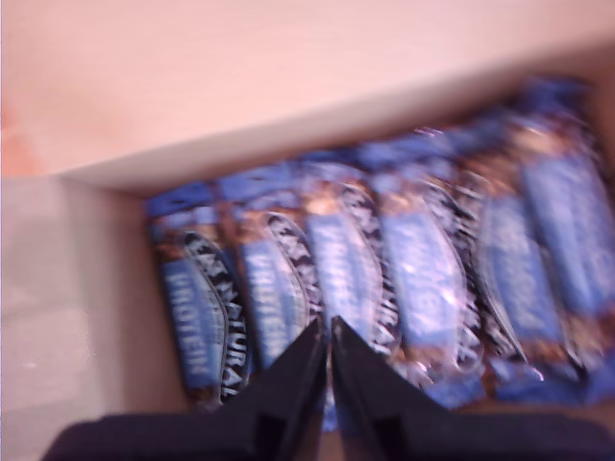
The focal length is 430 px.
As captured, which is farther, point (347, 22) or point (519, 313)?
point (519, 313)

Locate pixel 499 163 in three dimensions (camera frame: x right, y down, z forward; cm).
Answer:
(8.7, -3.4, 20.5)

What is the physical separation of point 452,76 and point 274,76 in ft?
0.20

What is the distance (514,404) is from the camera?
0.708 feet

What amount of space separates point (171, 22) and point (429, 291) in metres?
0.16

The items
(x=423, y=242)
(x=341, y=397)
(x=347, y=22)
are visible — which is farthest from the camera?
(x=423, y=242)

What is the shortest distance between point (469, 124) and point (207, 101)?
0.13m

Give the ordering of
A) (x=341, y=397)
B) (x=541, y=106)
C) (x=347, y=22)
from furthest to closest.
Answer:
(x=541, y=106) > (x=347, y=22) > (x=341, y=397)

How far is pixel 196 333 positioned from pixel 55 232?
0.09 metres

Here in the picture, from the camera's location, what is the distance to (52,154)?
0.16 metres

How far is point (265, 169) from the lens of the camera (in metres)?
0.23

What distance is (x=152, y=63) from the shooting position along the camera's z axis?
150mm

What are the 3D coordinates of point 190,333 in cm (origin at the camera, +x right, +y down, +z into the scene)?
(-6.5, 5.1, 22.9)

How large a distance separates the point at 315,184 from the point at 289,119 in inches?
2.82

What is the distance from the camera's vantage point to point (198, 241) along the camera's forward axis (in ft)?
0.76

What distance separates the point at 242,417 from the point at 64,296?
5.90 inches

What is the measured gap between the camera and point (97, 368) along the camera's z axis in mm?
181

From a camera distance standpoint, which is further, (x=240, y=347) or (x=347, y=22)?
(x=240, y=347)

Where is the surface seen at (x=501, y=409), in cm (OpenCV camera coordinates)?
(9.5, 8.8, 22.2)

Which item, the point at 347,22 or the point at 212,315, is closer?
the point at 347,22

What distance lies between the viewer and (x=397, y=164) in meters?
0.23

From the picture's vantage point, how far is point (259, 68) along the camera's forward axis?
5.96 inches

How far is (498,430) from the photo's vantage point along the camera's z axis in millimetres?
54
